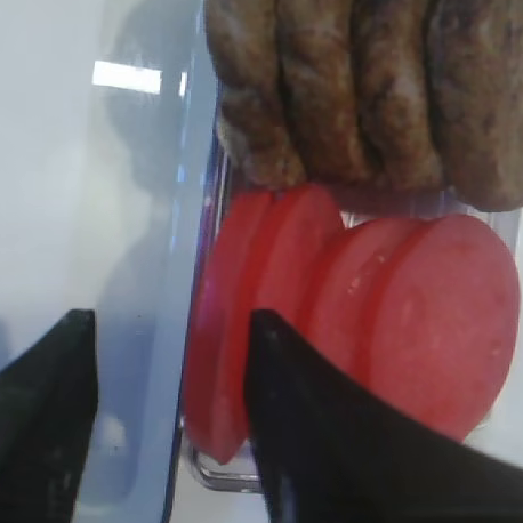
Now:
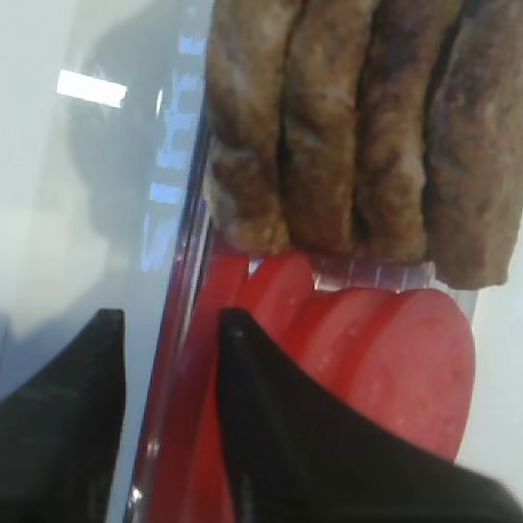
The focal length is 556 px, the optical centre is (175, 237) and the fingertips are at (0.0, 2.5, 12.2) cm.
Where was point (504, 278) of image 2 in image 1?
out of view
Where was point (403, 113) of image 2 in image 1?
[393, 40]
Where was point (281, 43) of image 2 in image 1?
out of view
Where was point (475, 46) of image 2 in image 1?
out of view
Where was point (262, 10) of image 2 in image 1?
out of view
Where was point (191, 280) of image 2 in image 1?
[214, 212]
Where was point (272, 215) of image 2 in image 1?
[282, 147]
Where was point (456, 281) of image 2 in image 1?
[477, 201]
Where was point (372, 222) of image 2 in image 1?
[382, 148]
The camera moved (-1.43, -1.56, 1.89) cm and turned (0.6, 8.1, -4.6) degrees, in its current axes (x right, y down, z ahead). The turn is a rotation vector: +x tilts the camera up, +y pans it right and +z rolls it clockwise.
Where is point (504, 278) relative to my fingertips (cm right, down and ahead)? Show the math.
Same point in image 1: out of view, so can't triangulate
Estimated depth ~ 17.9 cm
Right of the camera = (x - centre x) * depth / focal length = (504 - 175) * 17.9 / 556 = 10.6 cm
Down from the camera = (y - centre y) * depth / focal length = (278 - 237) * 17.9 / 556 = 1.3 cm
Offset = (right, down, depth) - fingertips = (10.6, 1.3, 17.9) - (0.0, 2.5, 12.2) = (10.6, -1.2, 5.7) cm
If I closed now, would that point be between the fingertips? no
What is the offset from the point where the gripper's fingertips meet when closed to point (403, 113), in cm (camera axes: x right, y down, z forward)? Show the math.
Same point in image 1: (393, 40)
Lens distortion: small
With the camera's turn undone = (393, 40) rotated by (-0.6, -8.1, 4.6) degrees = (320, 69)
Shift in x = 320 - 403 = -83 px
Pixels from centre = 320 - 175 = 145 px
Depth = (focal length * move right - pixels from centre * move ahead) / shift = (556 * (-1.43) - 145 * 1.89) / (-83) = (-795.08 - 274.05) / (-83) = -1069.13 / (-83) = 12.9 cm
Right of the camera = (x - centre x) * depth / focal length = (403 - 175) * 12.9 / 556 = 5.3 cm
Down from the camera = (y - centre y) * depth / focal length = (113 - 237) * 12.9 / 556 = -2.9 cm
Offset = (right, down, depth) - fingertips = (5.3, -2.9, 12.9) - (0.0, 2.5, 12.2) = (5.3, -5.4, 0.7) cm
If I closed now, would that point be between the fingertips? no
